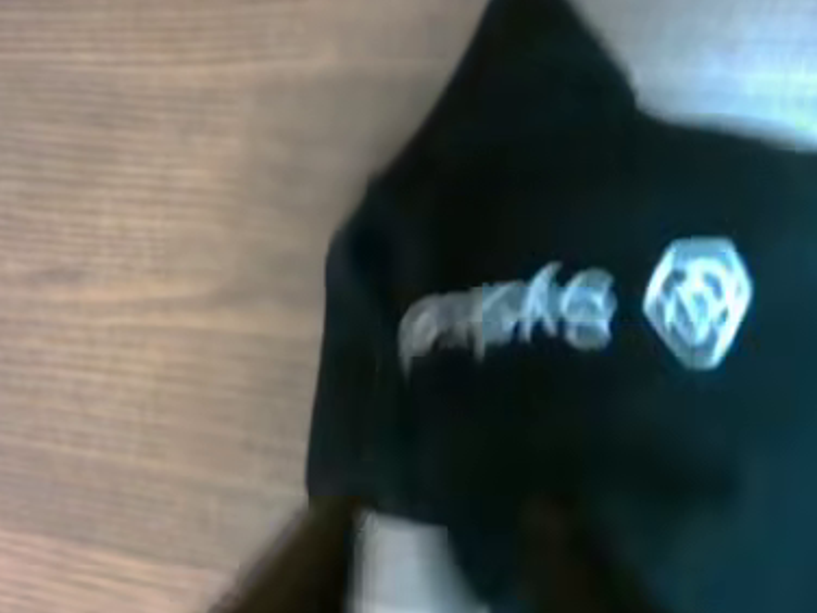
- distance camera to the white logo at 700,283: 16.7 centimetres
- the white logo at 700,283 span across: 2.4 centimetres
